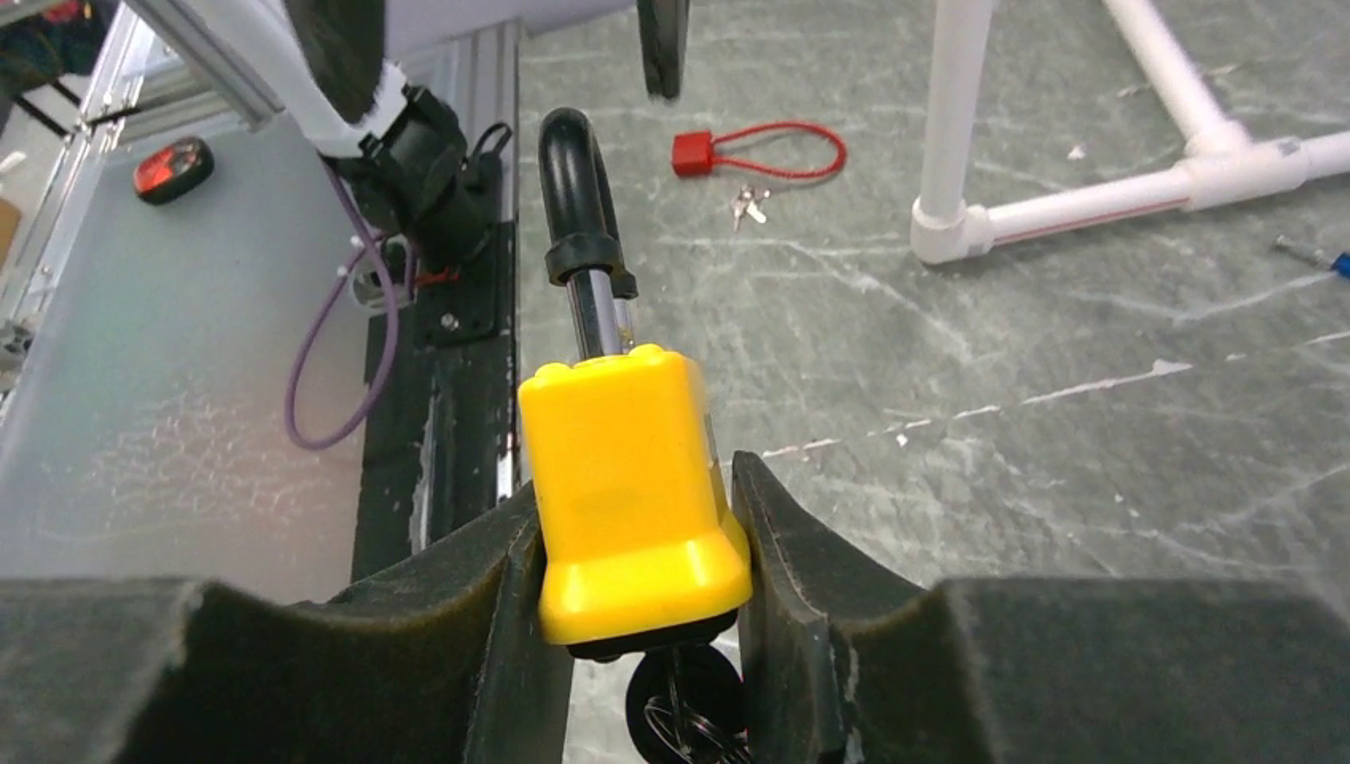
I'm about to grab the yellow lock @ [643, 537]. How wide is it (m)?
0.024 m, roughly.
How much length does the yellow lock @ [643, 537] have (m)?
It's about 0.034 m long.
